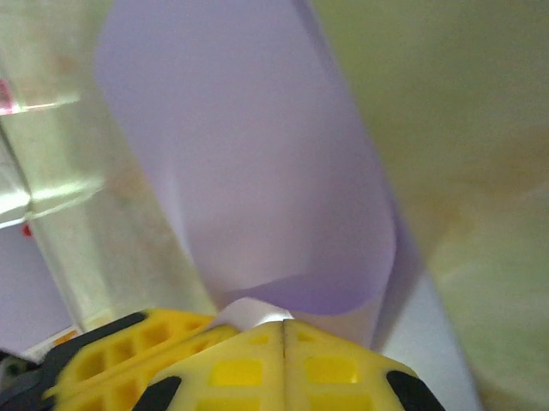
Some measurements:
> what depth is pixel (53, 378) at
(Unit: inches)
Roughly 4.6 in
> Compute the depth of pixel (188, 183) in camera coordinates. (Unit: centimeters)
Roughly 12.7 cm
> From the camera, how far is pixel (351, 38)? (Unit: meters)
Roughly 0.065 m
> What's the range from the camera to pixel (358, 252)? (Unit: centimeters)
Roughly 8.1 cm
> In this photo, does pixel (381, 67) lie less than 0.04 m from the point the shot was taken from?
No
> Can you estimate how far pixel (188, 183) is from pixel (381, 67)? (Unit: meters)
Roughly 0.086 m
